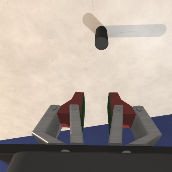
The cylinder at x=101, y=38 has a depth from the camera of 21.0 cm.
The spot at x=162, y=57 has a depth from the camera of 28.3 cm.
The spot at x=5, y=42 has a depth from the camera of 29.4 cm.
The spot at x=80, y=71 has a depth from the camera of 33.1 cm.
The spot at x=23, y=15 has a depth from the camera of 25.3 cm.
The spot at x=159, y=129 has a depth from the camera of 55.7 cm.
